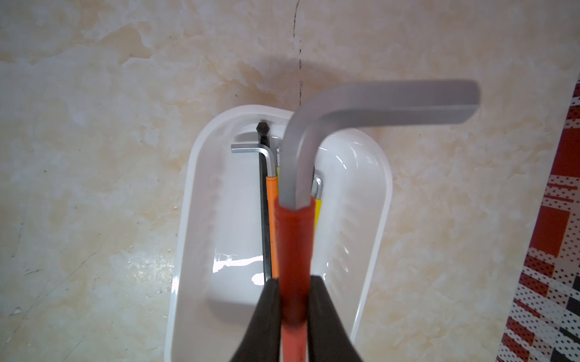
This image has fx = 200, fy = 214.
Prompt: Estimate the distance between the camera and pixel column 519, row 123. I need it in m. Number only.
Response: 0.26

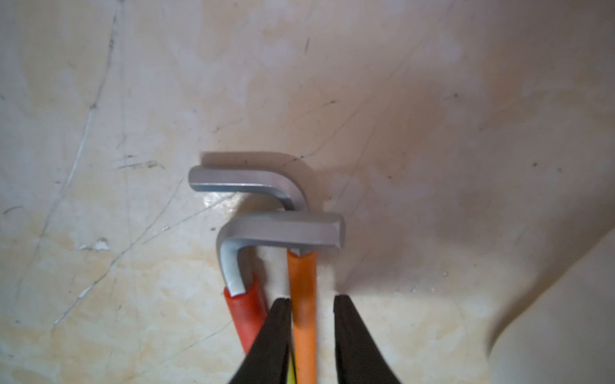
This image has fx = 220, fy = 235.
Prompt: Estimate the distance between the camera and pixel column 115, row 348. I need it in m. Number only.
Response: 0.13

